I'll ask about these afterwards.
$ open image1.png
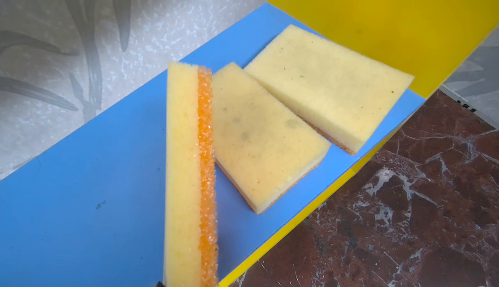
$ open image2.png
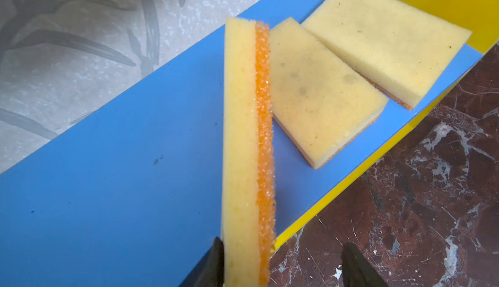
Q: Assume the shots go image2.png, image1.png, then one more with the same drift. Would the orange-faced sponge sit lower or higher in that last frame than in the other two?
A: lower
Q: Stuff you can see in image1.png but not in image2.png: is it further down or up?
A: up
